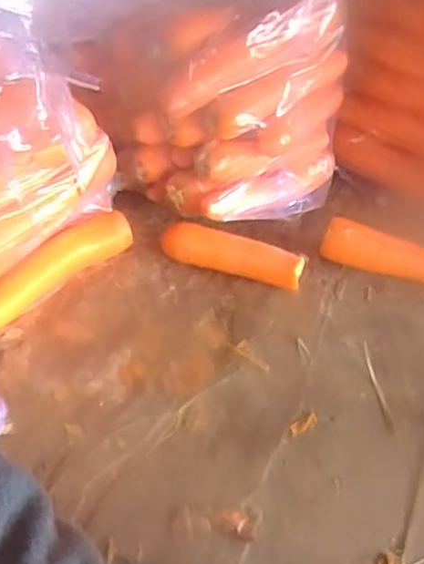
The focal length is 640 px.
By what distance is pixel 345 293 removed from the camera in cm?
70.6

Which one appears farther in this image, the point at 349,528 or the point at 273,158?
the point at 273,158

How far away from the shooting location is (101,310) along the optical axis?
685 millimetres

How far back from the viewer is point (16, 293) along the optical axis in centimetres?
66.2

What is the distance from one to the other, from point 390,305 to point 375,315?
2.4 cm

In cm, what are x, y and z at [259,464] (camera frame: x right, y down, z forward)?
(4.1, 15.9, 55.4)

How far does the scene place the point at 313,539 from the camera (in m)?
0.510

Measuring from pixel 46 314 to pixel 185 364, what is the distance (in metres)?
0.162

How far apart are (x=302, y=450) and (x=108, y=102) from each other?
47.6 cm

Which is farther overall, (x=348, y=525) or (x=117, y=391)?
(x=117, y=391)

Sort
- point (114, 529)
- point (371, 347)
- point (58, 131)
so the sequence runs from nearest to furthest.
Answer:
point (114, 529) < point (58, 131) < point (371, 347)

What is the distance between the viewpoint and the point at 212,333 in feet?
2.188

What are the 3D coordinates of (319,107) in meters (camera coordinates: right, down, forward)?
(0.125, -0.203, 0.765)

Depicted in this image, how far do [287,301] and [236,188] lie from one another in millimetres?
142

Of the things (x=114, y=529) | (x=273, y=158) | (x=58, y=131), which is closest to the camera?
(x=114, y=529)

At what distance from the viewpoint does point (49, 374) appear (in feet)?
2.031

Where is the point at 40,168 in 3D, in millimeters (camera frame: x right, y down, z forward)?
(-157, -104, 594)

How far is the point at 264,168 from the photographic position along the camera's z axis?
734 millimetres

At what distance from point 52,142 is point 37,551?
1.250 ft

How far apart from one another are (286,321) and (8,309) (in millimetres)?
288

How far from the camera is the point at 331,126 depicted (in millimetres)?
814

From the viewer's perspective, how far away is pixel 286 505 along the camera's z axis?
52.9cm

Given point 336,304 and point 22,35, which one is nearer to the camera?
point 22,35
